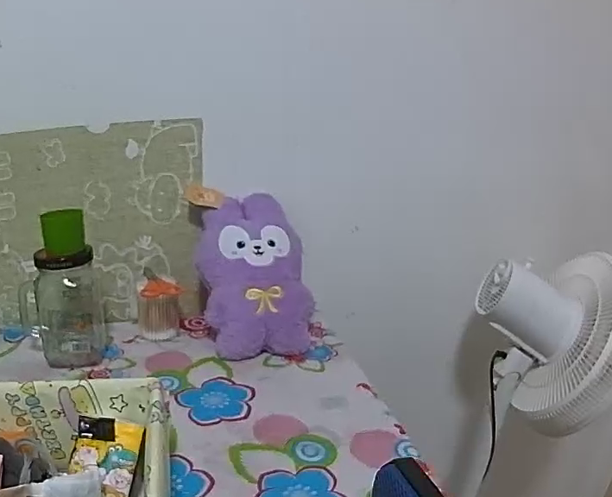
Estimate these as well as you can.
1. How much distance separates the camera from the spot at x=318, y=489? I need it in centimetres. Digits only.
41
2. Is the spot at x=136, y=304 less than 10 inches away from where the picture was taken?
no
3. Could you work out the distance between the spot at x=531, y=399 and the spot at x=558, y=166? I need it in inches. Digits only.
16
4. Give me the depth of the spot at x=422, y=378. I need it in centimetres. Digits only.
91
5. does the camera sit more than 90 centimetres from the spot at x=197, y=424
no
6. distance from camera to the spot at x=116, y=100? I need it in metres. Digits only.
0.65
